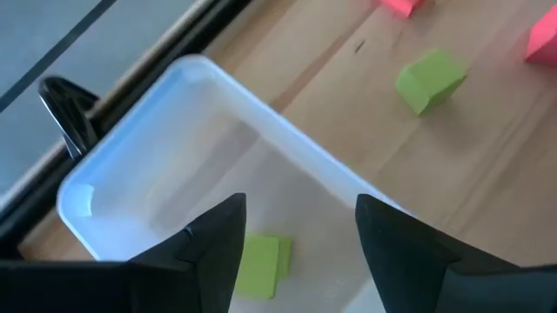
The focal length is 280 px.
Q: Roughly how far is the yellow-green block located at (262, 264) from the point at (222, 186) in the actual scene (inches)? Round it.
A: Approximately 4 inches.
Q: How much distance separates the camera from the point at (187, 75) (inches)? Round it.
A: Approximately 7 inches.
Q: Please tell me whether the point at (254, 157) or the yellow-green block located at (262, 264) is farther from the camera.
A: The point at (254, 157) sits farther back.
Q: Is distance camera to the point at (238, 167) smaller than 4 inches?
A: nope
